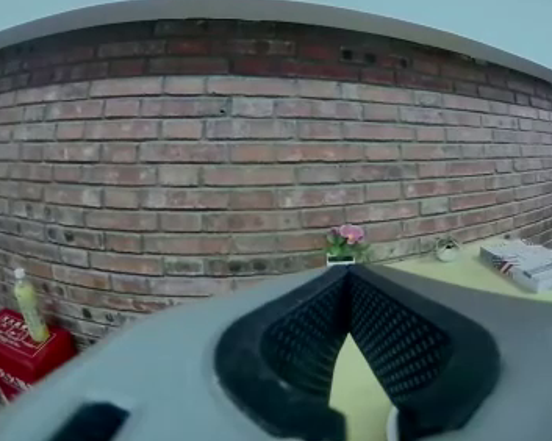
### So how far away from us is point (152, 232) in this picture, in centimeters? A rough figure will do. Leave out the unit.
63

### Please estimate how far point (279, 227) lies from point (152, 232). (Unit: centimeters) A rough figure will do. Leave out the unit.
33

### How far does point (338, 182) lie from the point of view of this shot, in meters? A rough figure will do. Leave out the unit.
0.61

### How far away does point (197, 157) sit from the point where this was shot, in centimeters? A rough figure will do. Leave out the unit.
59

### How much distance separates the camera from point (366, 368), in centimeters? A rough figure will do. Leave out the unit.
32

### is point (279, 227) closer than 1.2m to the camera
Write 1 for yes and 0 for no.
1

